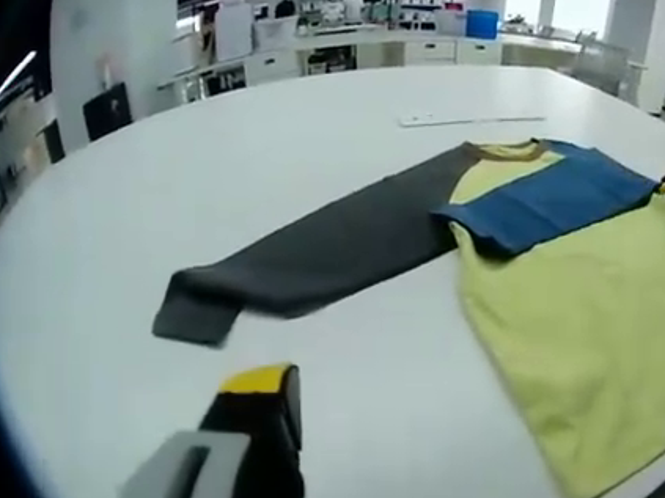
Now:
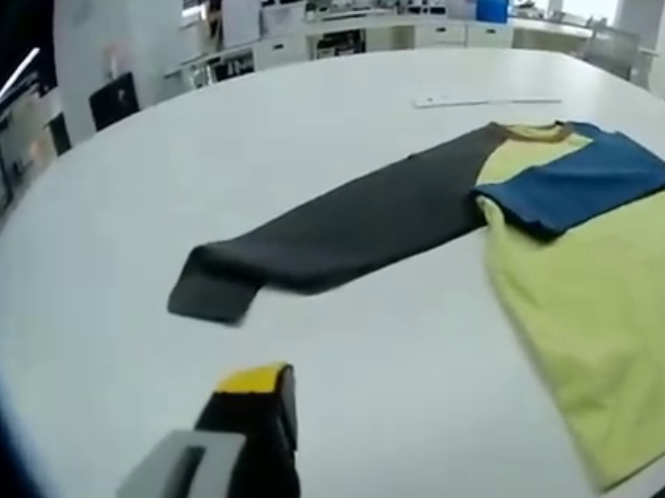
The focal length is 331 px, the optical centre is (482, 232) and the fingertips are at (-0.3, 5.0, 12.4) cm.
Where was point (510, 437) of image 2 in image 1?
[480, 456]
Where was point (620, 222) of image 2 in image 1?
[593, 239]
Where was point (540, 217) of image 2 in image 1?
[496, 235]
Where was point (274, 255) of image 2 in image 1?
[254, 279]
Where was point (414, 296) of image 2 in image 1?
[386, 319]
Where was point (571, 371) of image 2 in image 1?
[539, 392]
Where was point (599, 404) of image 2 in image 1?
[568, 424]
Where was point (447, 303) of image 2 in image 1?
[417, 326]
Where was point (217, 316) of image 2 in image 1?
[200, 338]
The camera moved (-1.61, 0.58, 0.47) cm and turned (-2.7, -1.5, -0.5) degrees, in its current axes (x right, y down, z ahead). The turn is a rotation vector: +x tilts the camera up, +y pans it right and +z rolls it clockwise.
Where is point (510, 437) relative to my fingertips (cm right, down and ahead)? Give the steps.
Match in image 1: (480, 456)
Lens distortion: too large to triangulate
Depth ≈ 16.0 cm
Right of the camera ≈ 1.5 cm
Down from the camera ≈ 11.6 cm
From the fingertips = (right, down, depth) - fingertips = (1.5, 11.6, 16.0) - (-0.3, 5.0, 12.4) = (1.8, 6.6, 3.6) cm
Between the fingers? no
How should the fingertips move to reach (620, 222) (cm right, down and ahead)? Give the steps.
Match in image 1: (593, 239)
Lens distortion: too large to triangulate
Depth ≈ 32.2 cm
Right of the camera ≈ 14.2 cm
Down from the camera ≈ -1.0 cm
From the fingertips = (right, down, depth) - fingertips = (14.2, -1.0, 32.2) - (-0.3, 5.0, 12.4) = (14.5, -6.0, 19.8) cm
Between the fingers? no
